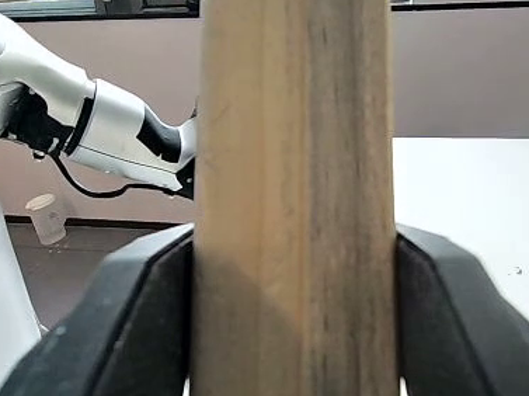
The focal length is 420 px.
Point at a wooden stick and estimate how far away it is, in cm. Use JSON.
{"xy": [293, 308], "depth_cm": 8.3}
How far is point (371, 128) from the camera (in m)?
0.091
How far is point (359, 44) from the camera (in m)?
0.094
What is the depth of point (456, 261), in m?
0.073
